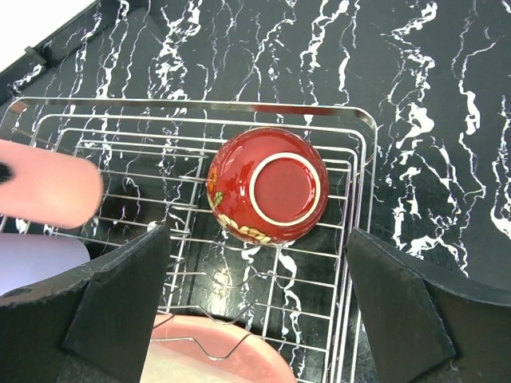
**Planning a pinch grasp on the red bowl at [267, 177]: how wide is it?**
approx. 0.107 m

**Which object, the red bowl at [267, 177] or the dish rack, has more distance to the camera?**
the dish rack

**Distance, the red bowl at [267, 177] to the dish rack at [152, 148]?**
approx. 0.243 m

